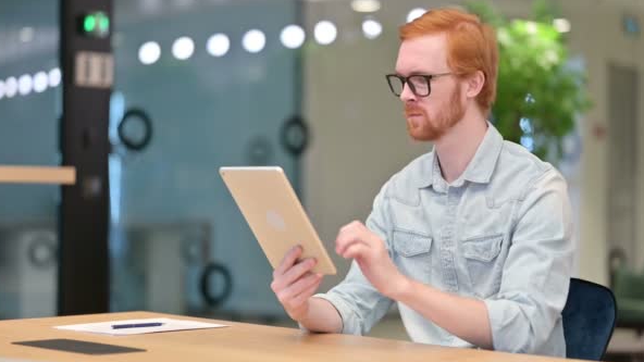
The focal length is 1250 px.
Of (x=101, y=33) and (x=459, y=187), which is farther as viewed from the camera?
(x=101, y=33)

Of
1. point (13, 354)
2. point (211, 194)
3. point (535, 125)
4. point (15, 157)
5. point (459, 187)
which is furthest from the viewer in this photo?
point (535, 125)

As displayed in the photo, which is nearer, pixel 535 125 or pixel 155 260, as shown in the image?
pixel 155 260

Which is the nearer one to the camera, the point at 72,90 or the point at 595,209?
the point at 72,90

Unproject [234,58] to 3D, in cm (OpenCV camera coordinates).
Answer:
(-45, -63, 638)

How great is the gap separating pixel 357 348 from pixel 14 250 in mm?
3369

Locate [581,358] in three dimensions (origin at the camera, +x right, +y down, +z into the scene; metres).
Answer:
(0.51, 0.35, 2.46)

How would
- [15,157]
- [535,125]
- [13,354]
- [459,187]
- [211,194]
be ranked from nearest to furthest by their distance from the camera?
[13,354] → [459,187] → [15,157] → [211,194] → [535,125]

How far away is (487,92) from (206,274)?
3.79m

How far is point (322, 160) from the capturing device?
6750mm

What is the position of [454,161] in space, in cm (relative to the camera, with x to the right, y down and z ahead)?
(28, -4, 260)

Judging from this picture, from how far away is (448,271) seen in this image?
2.58m

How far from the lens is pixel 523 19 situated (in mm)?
8083

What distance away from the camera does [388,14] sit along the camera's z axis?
7076mm

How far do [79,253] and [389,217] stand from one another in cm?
297

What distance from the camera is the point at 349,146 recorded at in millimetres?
6872

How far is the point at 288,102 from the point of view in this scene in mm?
6606

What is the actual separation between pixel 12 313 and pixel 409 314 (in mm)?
3057

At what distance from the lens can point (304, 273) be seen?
2343mm

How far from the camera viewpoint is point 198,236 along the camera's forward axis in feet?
20.4

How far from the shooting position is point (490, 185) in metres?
2.56

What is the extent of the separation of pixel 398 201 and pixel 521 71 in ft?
16.8

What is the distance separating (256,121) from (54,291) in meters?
1.54
